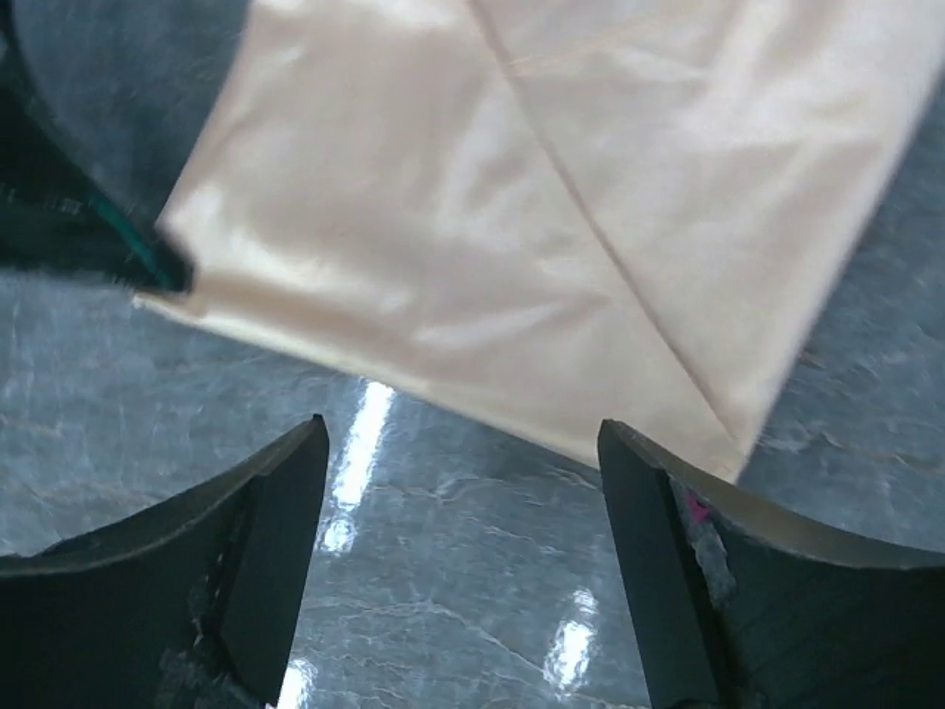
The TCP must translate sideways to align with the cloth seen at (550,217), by 3.2 cm to the right.
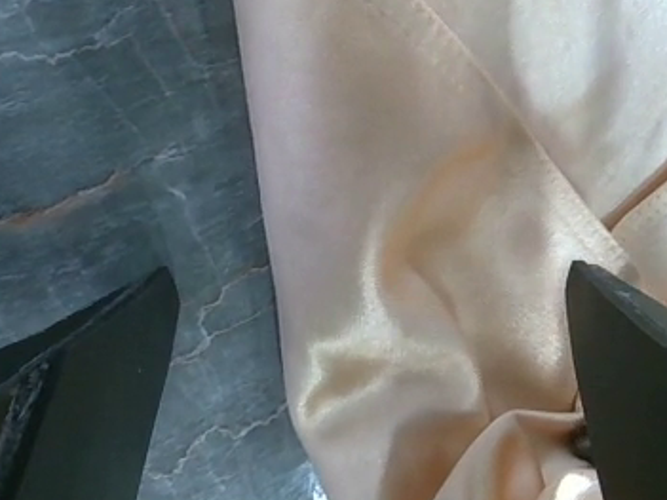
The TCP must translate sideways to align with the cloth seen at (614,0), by 6.0 cm to the right.
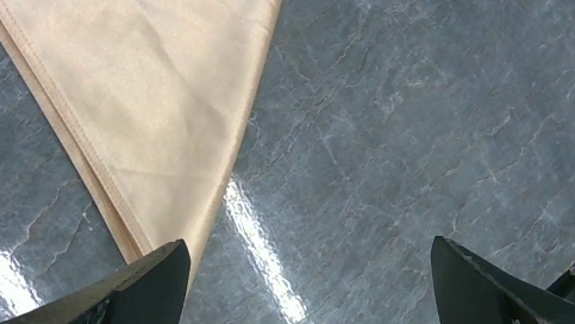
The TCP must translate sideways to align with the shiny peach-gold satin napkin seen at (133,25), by 11.5 cm to the left.
